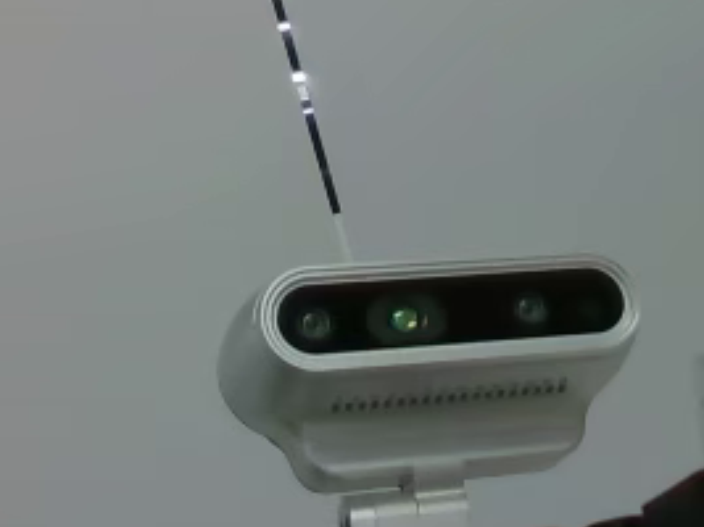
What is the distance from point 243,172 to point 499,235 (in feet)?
0.429

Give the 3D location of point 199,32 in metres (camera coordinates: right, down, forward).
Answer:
(-0.075, -0.114, 0.800)

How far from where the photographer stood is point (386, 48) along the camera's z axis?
0.805 metres

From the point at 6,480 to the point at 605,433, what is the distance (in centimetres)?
29.1

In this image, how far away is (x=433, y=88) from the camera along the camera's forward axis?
0.804 meters

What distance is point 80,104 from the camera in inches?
31.37

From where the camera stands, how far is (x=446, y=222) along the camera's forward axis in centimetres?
80.1

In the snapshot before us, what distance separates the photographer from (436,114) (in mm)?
803

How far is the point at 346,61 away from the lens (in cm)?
80.5

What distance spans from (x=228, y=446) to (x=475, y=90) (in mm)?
215

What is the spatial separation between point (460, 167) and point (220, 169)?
11.9 centimetres

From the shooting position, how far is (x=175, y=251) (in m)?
0.793

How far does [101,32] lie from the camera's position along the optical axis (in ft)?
2.620

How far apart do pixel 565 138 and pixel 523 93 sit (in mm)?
31

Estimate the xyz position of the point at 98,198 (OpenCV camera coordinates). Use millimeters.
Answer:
(-122, -32, 794)

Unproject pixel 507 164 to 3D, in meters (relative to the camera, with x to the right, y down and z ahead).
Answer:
(0.078, -0.050, 0.801)

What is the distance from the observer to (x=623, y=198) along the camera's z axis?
0.799 metres

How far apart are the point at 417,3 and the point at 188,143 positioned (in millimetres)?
134
